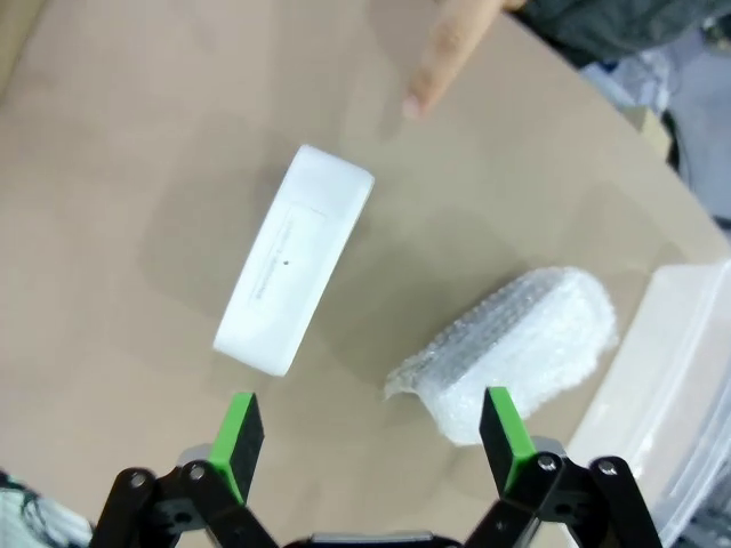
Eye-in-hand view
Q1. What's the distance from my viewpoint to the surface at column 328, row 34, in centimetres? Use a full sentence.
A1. The camera sees the surface at column 328, row 34 at a depth of 28.0 centimetres.

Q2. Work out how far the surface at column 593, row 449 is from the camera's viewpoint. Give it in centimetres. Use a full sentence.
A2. The estimated depth of the surface at column 593, row 449 from the camera is 33.9 centimetres.

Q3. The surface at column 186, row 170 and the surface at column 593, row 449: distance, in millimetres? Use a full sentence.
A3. The real-world distance between the surface at column 186, row 170 and the surface at column 593, row 449 is approximately 429 millimetres.

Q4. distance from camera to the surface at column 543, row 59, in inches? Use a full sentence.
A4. The surface at column 543, row 59 sits 12.5 inches from the camera.

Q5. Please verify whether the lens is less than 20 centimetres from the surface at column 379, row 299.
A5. No

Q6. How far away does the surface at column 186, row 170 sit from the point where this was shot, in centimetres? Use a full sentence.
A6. Along the camera's viewing axis, the surface at column 186, row 170 is 27.4 centimetres out.

